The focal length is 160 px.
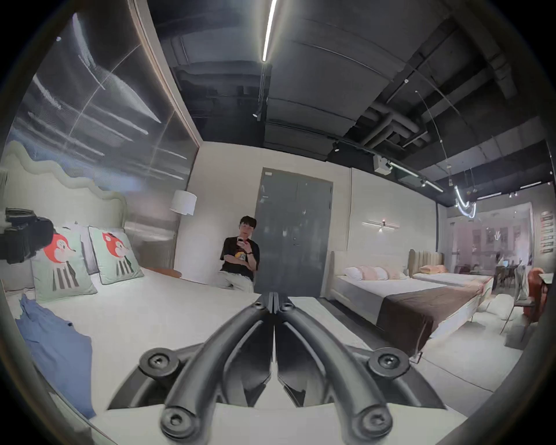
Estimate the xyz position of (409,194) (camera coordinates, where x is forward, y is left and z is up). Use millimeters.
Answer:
(3499, -3582, 784)

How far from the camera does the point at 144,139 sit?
4.353 feet

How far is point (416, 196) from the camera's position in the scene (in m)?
3.539

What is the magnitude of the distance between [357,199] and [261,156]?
2.177 meters

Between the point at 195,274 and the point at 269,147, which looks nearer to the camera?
the point at 195,274

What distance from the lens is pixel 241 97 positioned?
104.64 inches

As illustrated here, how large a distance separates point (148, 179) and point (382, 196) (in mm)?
4411

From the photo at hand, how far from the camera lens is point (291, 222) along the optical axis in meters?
3.001

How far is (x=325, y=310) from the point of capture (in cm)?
104.9

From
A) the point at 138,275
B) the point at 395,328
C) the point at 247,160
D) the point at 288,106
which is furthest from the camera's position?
the point at 247,160

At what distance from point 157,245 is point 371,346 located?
2.986 metres

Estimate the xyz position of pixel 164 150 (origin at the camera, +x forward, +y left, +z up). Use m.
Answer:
(1.793, 1.585, 1.010)

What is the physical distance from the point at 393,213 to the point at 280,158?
2920mm

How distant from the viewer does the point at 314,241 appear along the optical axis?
3.024 meters

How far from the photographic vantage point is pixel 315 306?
3.687 feet

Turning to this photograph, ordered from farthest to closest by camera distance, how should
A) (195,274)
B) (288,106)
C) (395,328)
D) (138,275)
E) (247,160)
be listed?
(247,160), (195,274), (288,106), (395,328), (138,275)

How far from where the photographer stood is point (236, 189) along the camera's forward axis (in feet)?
9.581

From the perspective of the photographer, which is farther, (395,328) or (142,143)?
(142,143)

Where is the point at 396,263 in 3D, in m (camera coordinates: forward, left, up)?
(2.954, -2.612, -0.888)

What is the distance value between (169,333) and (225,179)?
2.803 metres

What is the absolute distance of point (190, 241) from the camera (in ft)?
8.805

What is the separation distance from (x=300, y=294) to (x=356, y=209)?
2061 mm

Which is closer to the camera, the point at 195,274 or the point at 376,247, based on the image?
the point at 195,274
